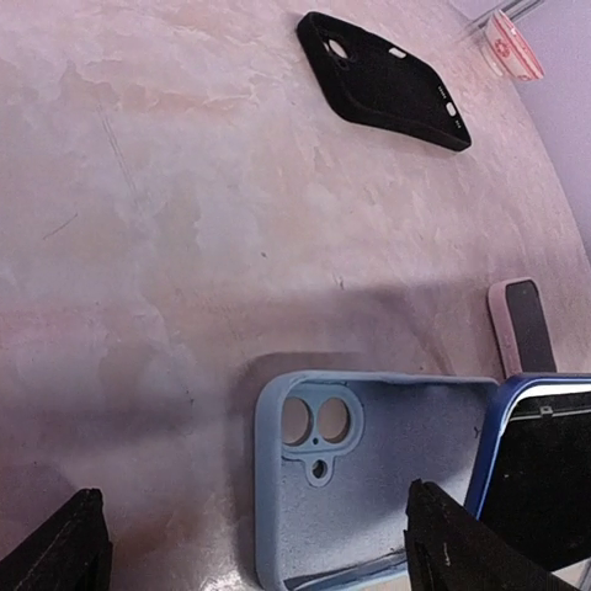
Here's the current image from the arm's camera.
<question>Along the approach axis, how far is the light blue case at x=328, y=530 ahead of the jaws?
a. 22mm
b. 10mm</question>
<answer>a</answer>
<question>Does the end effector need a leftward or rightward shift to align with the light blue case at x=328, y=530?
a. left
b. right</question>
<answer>b</answer>
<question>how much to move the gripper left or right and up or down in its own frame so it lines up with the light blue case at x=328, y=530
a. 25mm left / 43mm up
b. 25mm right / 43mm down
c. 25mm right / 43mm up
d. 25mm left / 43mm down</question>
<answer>b</answer>
